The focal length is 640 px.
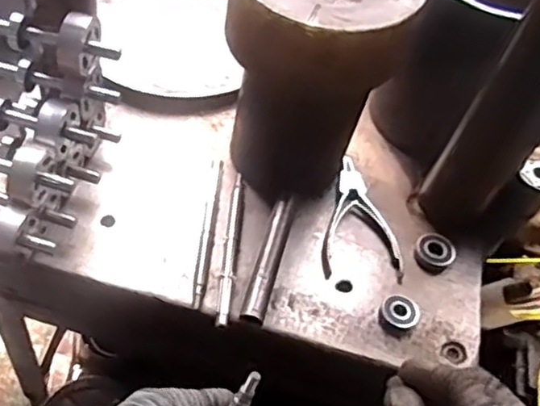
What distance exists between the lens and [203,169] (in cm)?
63.8

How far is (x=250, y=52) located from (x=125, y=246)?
212 mm

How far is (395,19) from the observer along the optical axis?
47.7 centimetres

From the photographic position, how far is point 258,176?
24.81 inches

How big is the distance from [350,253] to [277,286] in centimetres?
8.0

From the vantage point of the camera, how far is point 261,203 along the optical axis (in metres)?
0.63

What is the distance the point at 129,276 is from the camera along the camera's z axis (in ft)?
1.85

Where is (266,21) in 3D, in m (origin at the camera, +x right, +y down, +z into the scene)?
(-0.005, -0.132, 0.473)

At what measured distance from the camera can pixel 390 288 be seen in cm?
60.5

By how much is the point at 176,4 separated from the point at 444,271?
0.42 m

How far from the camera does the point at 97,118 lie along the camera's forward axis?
2.042 feet

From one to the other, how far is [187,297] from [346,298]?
144 millimetres

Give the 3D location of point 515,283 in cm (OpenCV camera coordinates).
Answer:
(25.0, 8.4, 72.1)

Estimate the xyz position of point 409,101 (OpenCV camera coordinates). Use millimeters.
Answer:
(140, -106, 700)

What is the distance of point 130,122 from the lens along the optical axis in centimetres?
66.4

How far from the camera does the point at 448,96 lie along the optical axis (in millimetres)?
679

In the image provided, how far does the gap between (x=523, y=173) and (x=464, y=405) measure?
31.2 centimetres

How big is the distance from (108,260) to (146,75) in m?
0.22
